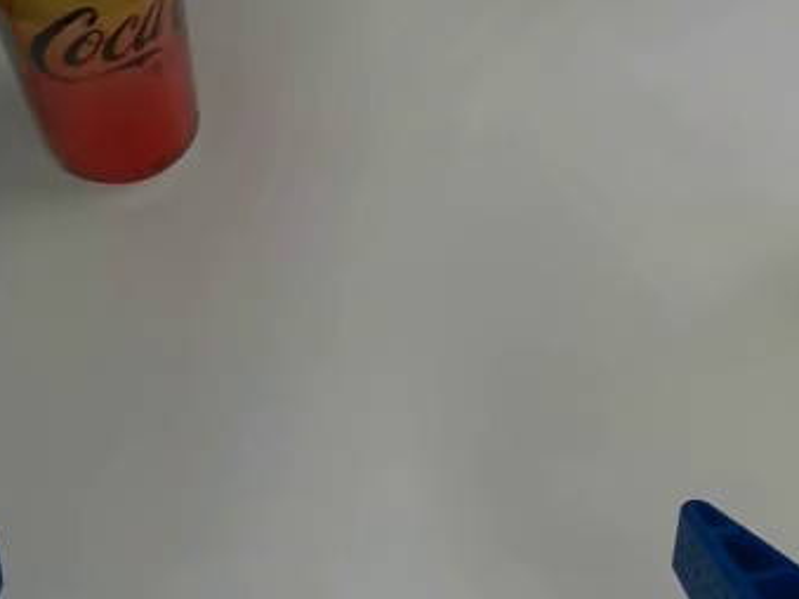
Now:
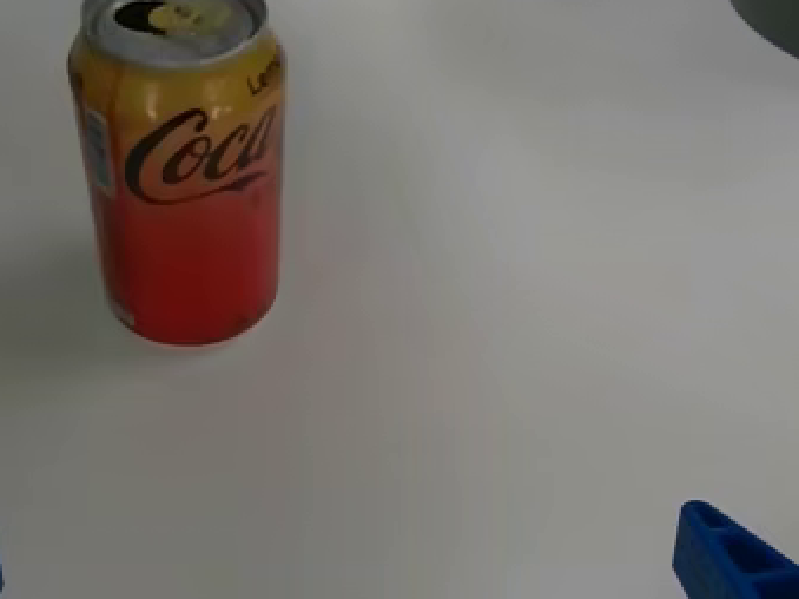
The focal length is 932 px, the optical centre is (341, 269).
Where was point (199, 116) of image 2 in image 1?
[89, 13]
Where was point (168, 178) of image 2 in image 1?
[69, 61]
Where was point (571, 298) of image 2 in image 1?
[470, 133]
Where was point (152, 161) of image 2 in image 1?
[52, 49]
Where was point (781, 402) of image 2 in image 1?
[644, 238]
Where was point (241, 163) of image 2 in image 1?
[137, 45]
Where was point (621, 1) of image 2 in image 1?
out of view
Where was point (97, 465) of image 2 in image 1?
[34, 295]
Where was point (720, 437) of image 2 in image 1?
[581, 271]
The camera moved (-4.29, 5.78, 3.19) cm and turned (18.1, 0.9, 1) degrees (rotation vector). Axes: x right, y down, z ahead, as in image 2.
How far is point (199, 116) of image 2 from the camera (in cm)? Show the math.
Same point in image 1: (89, 13)
Lens distortion: small
With the camera's turn undone = (89, 13) rotated by (-18.1, -0.9, -1) degrees = (80, 318)
Parallax in y = 318 - 116 = 202 px
Pixels from centre = 318 - 269 = 49 px
Depth = (focal length · move down - pixels from centre · move ahead) / parallax = (932 · 5.78 - 49 · 3.19) / 202 = (5386.96 - 156.31) / 202 = 5230.65 / 202 = 25.9 cm
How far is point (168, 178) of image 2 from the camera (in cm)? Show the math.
Same point in image 1: (69, 61)
Lens distortion: small
With the camera's turn undone = (69, 61) rotated by (-18.1, -0.9, -1) degrees = (57, 364)
Parallax in y = 364 - 178 = 186 px
Pixels from centre = 364 - 269 = 95 px
Depth = (focal length · move down - pixels from centre · move ahead) / parallax = (932 · 5.78 - 95 · 3.19) / 186 = (5386.96 - 303.05) / 186 = 5083.91 / 186 = 27.3 cm
